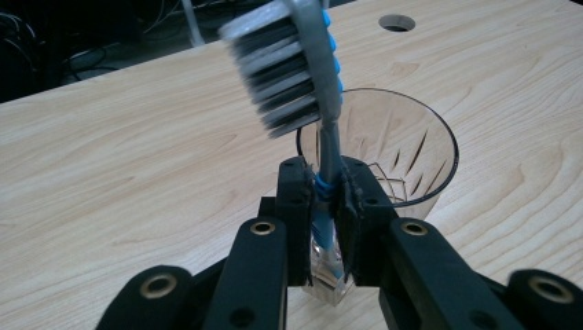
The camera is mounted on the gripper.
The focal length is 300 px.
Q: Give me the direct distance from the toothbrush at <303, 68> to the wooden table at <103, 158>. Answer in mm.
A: 272 millimetres
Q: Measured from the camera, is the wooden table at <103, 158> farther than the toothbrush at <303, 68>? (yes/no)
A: Yes
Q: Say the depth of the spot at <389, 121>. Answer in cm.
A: 18.1 centimetres
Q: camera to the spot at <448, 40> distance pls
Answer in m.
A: 0.384 metres
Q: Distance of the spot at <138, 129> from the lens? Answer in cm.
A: 29.9 centimetres
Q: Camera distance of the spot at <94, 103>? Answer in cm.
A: 32.5 centimetres
